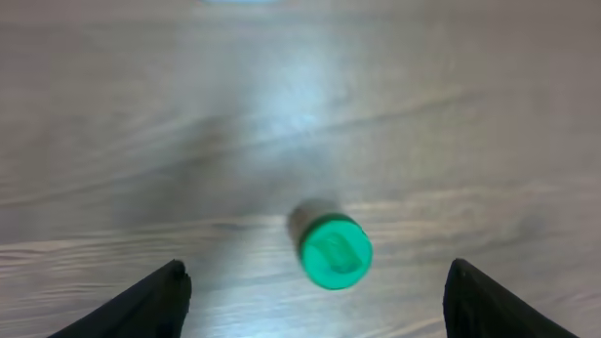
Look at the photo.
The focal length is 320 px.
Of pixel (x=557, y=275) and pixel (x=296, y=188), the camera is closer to pixel (x=296, y=188).
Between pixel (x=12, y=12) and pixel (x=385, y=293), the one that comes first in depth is pixel (x=12, y=12).
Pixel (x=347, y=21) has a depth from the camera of 33.9 cm.
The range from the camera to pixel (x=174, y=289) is 8.7 cm.
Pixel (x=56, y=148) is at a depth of 30.8 cm.
